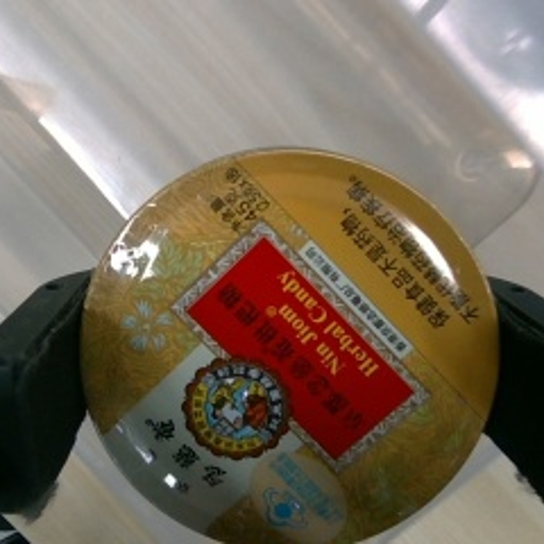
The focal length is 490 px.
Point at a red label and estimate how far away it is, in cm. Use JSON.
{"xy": [264, 311], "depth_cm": 7.8}
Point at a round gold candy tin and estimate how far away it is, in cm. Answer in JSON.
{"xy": [291, 345], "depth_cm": 7.8}
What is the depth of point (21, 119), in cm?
21.2
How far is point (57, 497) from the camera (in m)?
0.235
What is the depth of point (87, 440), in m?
0.230
